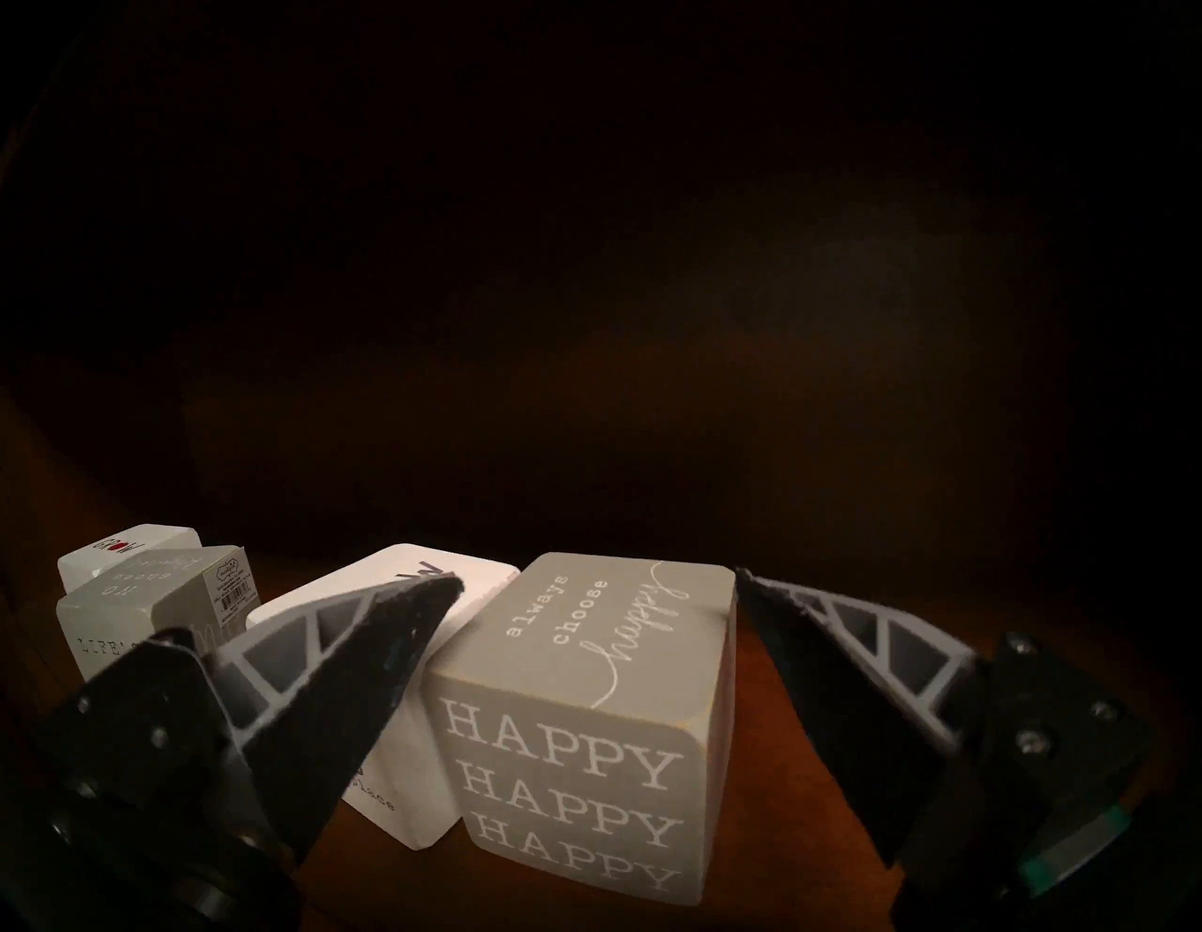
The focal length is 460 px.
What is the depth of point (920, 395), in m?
0.26
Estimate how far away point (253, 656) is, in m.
0.06
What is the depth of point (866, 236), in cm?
25.1
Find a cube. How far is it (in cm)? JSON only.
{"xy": [582, 700], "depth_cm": 9.2}
